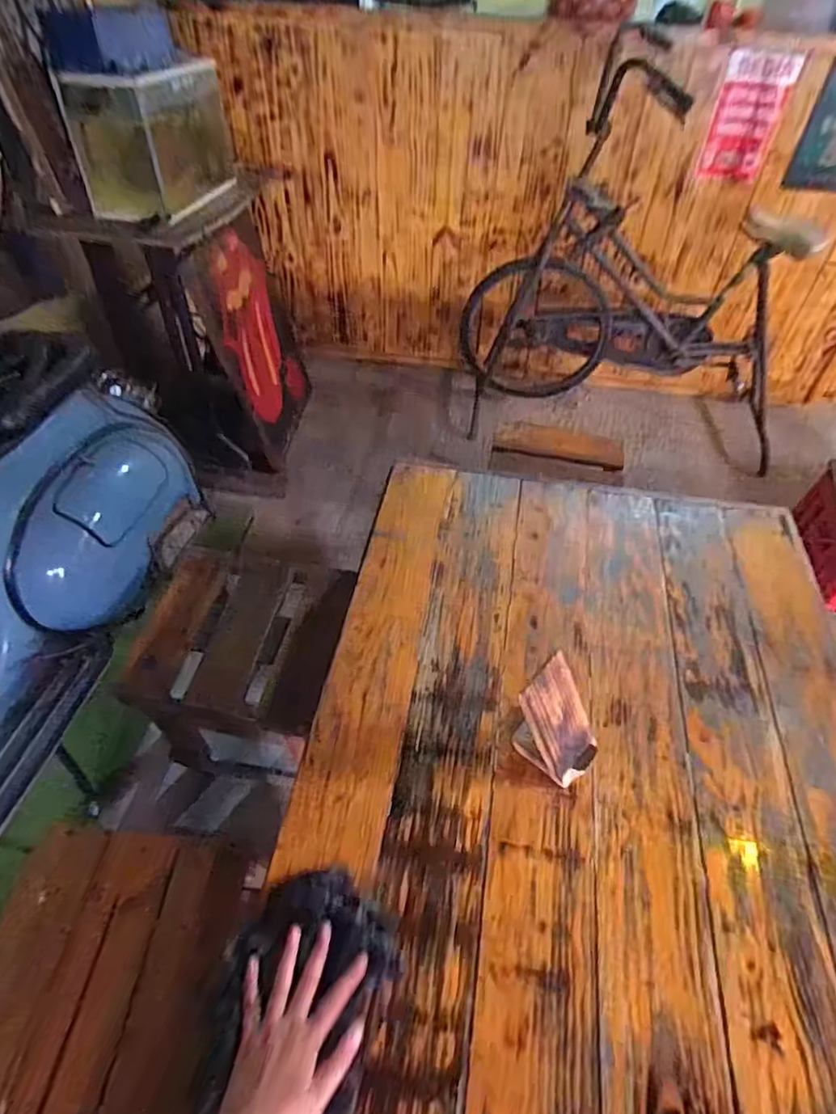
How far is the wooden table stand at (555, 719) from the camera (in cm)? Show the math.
Endpoints: (559, 651), (567, 788)
Actual size ≈ 15.9 cm
Apparent size = √((567 - 559)² + (788 - 651)²) = 137 px
Focal length ≈ 580 px
Distance from the camera = focal length · actual size / apparent size = 580 · 15.9 / 137 = 67.3 cm
